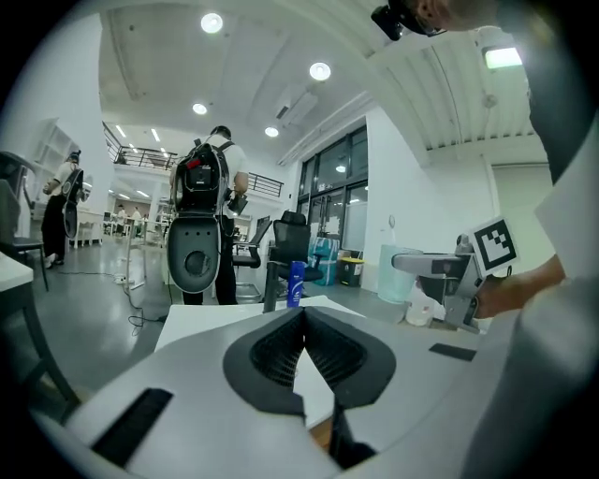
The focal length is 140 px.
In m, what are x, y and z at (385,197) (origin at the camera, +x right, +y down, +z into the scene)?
(1.734, -0.829, 2.570)

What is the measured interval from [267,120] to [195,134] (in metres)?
3.056

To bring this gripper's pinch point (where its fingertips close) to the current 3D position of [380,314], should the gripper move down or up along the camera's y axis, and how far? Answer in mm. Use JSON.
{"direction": "down", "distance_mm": 908}

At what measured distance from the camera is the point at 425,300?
4.060 ft

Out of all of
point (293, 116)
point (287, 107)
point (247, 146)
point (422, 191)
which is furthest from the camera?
point (247, 146)

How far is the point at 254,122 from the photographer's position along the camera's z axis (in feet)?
14.512

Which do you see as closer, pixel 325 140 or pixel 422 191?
pixel 422 191

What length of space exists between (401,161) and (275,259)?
3018 millimetres

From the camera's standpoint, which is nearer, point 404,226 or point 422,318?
point 422,318

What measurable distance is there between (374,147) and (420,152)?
55.71 inches

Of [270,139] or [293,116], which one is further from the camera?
[270,139]

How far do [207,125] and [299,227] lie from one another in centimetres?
608.5

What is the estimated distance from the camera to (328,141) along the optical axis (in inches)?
171.34

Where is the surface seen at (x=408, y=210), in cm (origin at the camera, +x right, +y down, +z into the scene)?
(197.8, -51.9, 218.3)

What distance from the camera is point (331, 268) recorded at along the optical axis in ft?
8.277

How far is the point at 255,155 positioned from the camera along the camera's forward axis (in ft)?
18.590

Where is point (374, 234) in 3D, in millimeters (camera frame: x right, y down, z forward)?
(1530, -83, 2693)

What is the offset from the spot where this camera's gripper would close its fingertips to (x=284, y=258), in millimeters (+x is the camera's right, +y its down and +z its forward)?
(-199, 191, 1566)

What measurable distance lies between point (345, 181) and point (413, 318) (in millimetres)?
3552

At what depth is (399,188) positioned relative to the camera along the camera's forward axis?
2.336 meters

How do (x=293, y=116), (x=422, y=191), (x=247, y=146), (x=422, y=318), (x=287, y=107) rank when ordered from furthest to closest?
1. (x=247, y=146)
2. (x=293, y=116)
3. (x=287, y=107)
4. (x=422, y=191)
5. (x=422, y=318)

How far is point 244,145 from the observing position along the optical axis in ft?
17.139

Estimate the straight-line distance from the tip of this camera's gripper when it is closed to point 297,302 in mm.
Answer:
402

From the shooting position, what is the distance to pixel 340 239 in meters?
3.754

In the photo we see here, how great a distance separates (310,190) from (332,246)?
327.6 cm

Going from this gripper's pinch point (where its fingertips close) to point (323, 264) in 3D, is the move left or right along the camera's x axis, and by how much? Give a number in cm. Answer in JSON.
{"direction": "right", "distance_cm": 41.4}

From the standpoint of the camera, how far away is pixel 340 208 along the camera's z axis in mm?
3904
